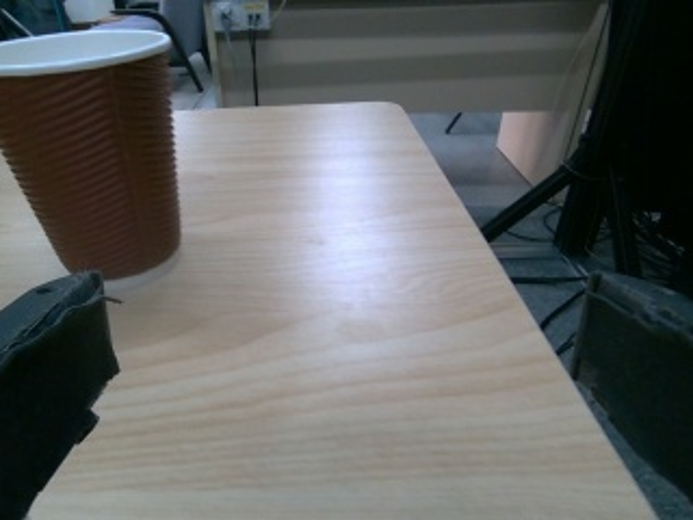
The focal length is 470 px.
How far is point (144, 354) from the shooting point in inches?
7.55

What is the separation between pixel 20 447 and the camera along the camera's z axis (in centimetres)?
5.9

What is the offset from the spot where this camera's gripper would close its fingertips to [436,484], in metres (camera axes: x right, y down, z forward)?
(0.030, 0.064, 0.037)

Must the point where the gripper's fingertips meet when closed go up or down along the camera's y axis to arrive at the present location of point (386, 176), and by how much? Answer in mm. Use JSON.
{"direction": "up", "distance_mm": 67}

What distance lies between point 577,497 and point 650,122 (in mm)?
1272

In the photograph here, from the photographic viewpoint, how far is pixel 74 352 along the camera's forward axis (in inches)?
2.84

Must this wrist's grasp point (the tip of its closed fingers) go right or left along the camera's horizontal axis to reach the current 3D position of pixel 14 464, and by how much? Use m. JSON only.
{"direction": "left", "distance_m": 0.041}

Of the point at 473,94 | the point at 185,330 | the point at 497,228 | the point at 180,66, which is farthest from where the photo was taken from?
the point at 180,66

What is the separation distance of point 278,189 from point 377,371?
17.9 cm

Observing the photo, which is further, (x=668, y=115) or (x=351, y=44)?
(x=351, y=44)

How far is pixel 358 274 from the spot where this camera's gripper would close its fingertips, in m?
0.133

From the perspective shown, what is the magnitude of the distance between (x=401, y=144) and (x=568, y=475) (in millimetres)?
302

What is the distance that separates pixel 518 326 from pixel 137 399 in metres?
0.161

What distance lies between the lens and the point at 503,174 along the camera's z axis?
196.1 centimetres

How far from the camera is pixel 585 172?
4.222ft

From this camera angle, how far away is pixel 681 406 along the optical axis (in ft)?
0.232

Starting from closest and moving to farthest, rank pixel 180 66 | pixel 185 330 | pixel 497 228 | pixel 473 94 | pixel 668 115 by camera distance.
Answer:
pixel 185 330
pixel 668 115
pixel 497 228
pixel 473 94
pixel 180 66

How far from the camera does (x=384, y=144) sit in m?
0.403

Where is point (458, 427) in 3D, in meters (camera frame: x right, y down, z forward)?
(0.038, 0.059, 0.168)

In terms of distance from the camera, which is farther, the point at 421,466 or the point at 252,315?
the point at 252,315

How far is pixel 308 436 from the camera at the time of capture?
0.162 metres

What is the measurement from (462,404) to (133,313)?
0.492ft

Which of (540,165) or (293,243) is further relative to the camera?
(540,165)

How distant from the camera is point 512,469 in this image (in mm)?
155

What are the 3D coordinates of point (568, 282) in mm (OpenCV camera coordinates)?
(593, 62, 1328)

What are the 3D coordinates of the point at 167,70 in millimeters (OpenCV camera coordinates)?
(-80, -85, 203)

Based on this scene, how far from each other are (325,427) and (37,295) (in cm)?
11.5
